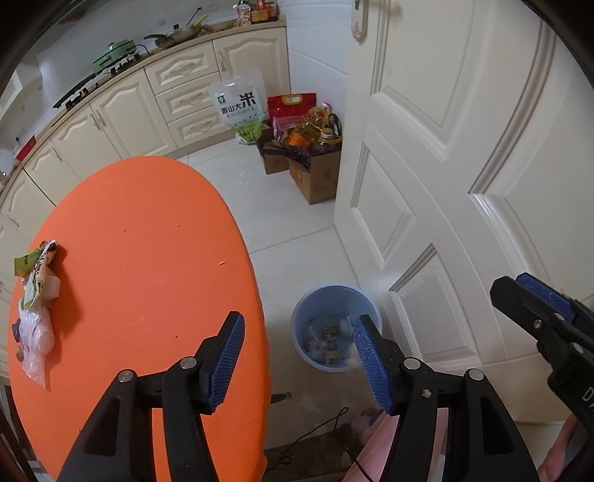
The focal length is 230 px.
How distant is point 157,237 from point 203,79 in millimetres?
1343

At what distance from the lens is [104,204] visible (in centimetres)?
27.0

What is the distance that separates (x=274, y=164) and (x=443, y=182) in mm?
1063

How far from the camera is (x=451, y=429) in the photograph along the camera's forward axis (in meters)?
0.06

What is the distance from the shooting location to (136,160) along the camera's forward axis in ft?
1.02

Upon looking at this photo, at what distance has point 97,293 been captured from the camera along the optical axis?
0.662 feet

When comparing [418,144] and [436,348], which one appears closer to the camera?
[418,144]

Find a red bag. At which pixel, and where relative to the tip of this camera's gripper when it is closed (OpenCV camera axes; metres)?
[291,105], offset (-0.028, -0.807, 0.856)

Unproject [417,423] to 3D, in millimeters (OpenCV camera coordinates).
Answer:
(36, 48, 50)

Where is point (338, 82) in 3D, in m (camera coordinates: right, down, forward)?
(0.158, -0.697, 0.715)

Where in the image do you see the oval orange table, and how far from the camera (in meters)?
(148,259), 0.217 meters

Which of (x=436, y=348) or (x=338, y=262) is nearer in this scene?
(x=436, y=348)

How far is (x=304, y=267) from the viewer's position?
1.02 meters

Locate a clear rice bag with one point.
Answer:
(239, 108)

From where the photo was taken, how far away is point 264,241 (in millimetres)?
1091

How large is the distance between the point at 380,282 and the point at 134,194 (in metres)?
0.69

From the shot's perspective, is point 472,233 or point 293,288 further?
point 293,288

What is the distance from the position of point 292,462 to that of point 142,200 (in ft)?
3.27

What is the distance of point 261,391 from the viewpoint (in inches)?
5.99

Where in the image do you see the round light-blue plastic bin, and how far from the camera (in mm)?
(334,296), 773 mm

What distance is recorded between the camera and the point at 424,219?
400mm
